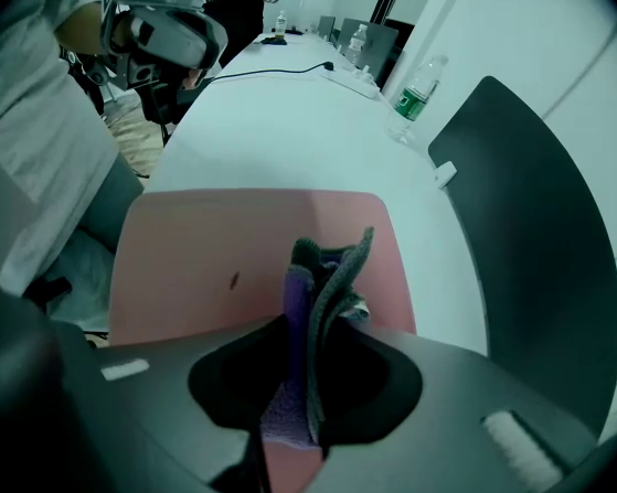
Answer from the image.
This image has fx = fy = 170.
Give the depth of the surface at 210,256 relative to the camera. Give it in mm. About 182 millimeters.
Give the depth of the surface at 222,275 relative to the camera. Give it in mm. About 178 millimeters.
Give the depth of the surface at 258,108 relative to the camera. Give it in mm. About 295 millimeters.
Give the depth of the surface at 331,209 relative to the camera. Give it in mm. About 236 millimeters.
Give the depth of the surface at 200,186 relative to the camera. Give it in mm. About 209 millimeters.
